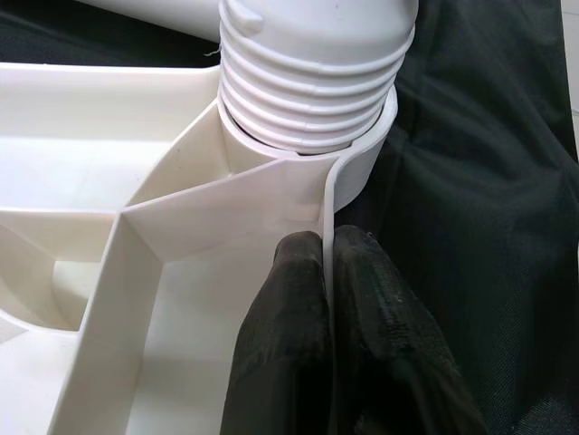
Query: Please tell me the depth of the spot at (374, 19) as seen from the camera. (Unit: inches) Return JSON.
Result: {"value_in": 3.1}
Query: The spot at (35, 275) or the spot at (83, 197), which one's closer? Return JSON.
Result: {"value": "spot at (35, 275)"}
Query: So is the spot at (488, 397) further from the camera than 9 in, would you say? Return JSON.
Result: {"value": false}
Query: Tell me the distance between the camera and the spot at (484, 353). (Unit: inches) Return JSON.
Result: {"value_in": 4.7}
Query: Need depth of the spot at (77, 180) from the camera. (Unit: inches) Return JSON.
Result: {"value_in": 6.3}
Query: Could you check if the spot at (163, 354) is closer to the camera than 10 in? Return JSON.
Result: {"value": true}
